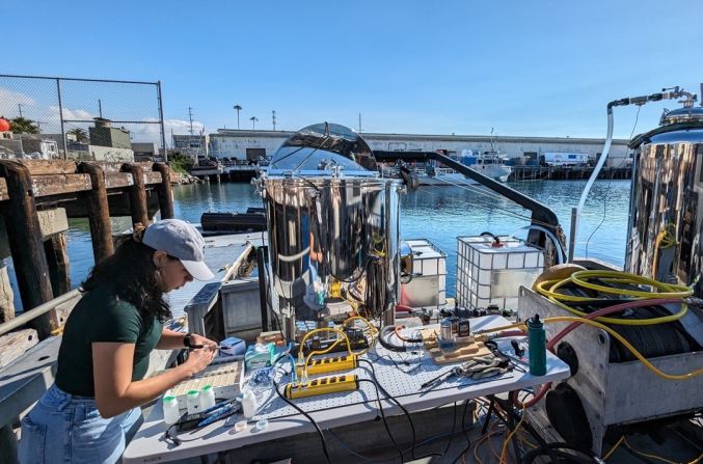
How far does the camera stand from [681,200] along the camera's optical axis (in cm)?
291

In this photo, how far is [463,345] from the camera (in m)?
2.49

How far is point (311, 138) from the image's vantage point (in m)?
3.42

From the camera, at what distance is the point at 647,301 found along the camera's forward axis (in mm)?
2342

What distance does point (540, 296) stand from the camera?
2.80 meters

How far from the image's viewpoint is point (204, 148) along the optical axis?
7994 centimetres

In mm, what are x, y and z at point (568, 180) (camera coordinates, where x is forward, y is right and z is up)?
(66375, 40171, 9610)

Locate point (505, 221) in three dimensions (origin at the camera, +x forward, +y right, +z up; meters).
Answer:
(21.72, 9.31, 0.63)

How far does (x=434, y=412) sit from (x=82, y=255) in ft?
59.3

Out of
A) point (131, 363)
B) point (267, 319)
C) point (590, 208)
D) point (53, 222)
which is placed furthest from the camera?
point (590, 208)

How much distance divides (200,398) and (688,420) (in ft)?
11.7

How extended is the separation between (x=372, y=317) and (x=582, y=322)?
1.50 metres

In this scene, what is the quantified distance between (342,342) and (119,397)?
4.62 ft

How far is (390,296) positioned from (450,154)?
2577 inches

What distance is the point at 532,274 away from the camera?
546 cm

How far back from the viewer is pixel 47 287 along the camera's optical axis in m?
4.82

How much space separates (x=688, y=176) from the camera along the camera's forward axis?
2826 mm

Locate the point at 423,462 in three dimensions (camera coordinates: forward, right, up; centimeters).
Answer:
(275, 55, -177)

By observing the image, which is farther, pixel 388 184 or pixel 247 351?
pixel 388 184

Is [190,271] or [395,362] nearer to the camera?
[190,271]

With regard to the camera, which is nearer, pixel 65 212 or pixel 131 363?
pixel 131 363

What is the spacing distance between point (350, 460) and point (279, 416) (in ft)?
4.26

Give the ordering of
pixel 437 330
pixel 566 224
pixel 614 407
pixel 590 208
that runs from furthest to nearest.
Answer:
pixel 590 208
pixel 566 224
pixel 437 330
pixel 614 407
